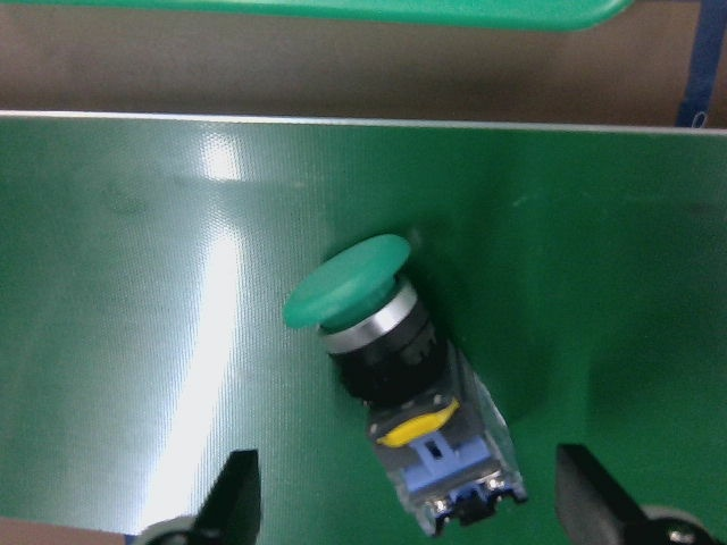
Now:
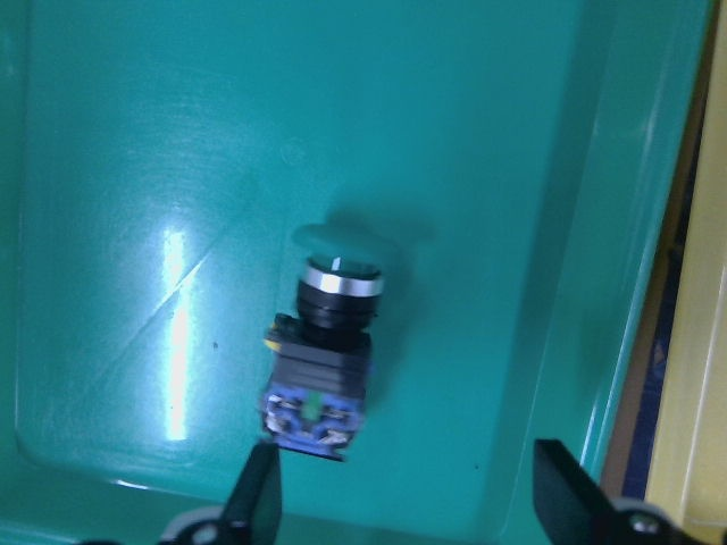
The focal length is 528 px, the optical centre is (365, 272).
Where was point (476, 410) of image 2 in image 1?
out of view
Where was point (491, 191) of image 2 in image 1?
out of view
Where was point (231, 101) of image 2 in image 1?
out of view
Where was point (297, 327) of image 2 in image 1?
moved
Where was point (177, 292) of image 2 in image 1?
out of view
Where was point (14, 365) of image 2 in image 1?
out of view
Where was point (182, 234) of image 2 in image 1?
out of view
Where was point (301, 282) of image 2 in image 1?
moved
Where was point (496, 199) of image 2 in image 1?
out of view
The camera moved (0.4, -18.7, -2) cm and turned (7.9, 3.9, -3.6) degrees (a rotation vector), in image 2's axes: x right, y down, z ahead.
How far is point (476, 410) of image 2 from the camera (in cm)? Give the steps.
Match in image 1: out of view, so can't triangulate
Depth ≈ 21.1 cm
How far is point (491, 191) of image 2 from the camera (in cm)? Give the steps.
Match in image 1: out of view, so can't triangulate
Depth ≈ 19.5 cm
